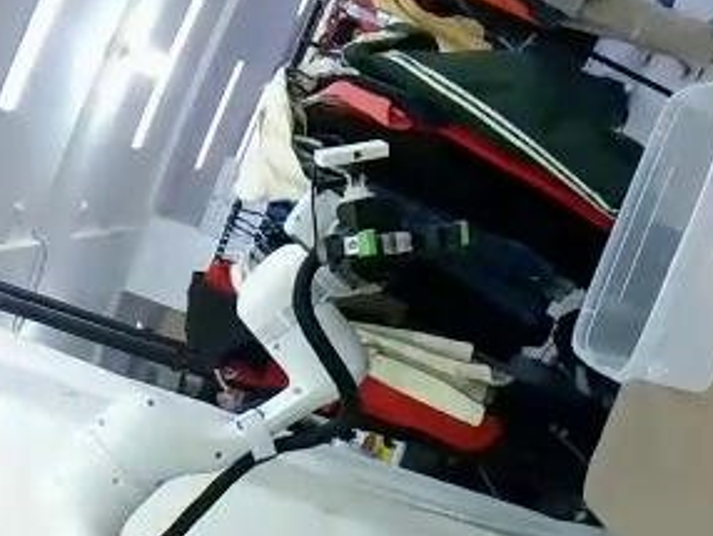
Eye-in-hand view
How far into the scene is the spot at [228, 93], counting from the camera? Answer: 7.3 metres
Which has the larger distance to the camera, the spot at [420, 33] or the spot at [155, 18]? Answer: the spot at [155, 18]
At what distance from the camera does the spot at [335, 462] appear? Answer: 2.3 metres
How far back from the spot at [415, 143] is the spot at [150, 165] along the optical axis? Answer: 4.2 metres
depth of the spot at [342, 56] Answer: 2.1 metres
